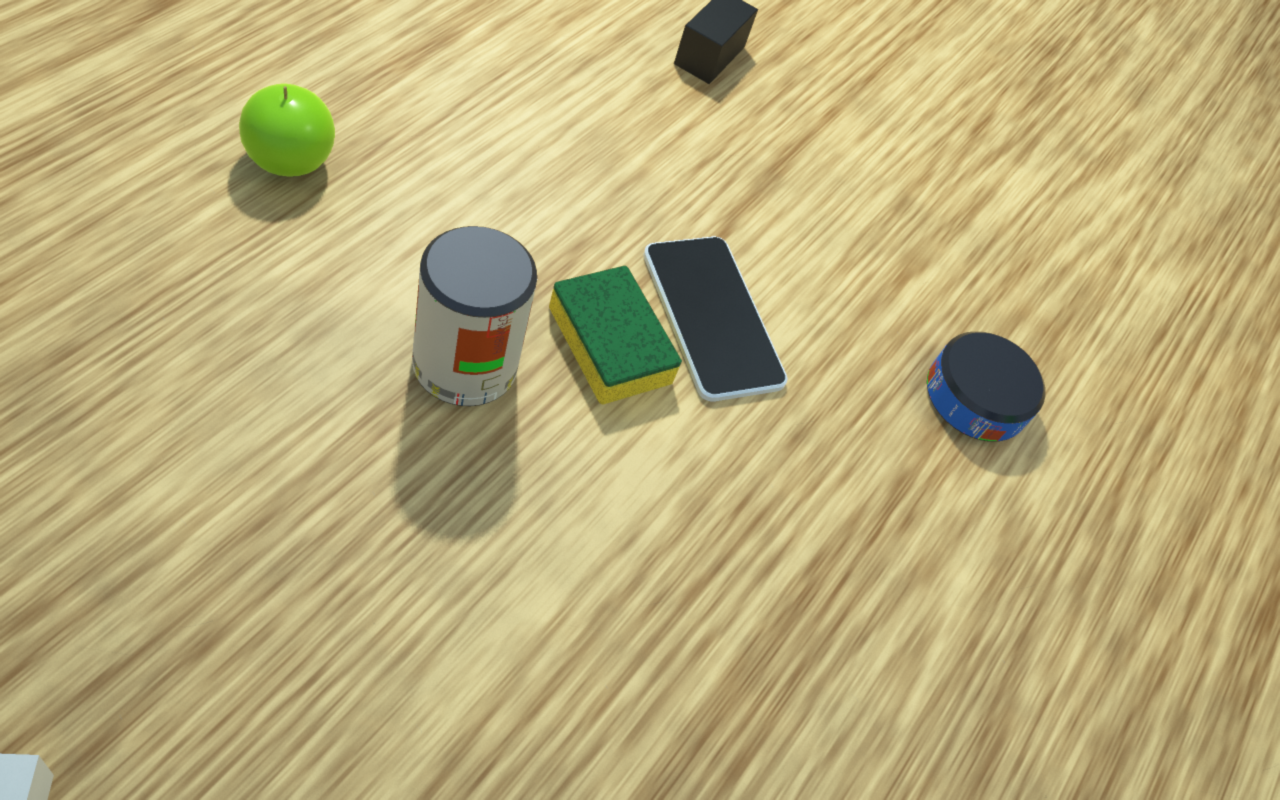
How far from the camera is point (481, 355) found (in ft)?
2.394

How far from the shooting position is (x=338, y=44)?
3.125 ft

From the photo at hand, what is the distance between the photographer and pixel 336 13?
0.973m

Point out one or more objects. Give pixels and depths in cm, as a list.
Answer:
- block (715, 37): 99.5 cm

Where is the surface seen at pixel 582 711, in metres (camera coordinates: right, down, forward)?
(-0.035, 0.188, 0.681)

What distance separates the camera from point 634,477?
78.0cm

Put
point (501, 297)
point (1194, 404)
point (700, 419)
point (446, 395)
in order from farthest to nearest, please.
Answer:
point (1194, 404) → point (700, 419) → point (446, 395) → point (501, 297)

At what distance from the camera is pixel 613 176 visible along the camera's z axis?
3.072ft

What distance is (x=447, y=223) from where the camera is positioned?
870 mm

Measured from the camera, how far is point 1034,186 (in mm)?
1047

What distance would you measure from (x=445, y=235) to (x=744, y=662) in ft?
1.092

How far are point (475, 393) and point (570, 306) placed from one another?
0.100m

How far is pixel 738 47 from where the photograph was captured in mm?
1046

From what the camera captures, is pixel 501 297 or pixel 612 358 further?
pixel 612 358

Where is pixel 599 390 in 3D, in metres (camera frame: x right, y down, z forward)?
(-0.029, -0.007, 0.798)

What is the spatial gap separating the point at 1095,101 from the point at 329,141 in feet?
2.506

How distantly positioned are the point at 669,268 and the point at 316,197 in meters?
0.275

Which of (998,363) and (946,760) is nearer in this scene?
(946,760)
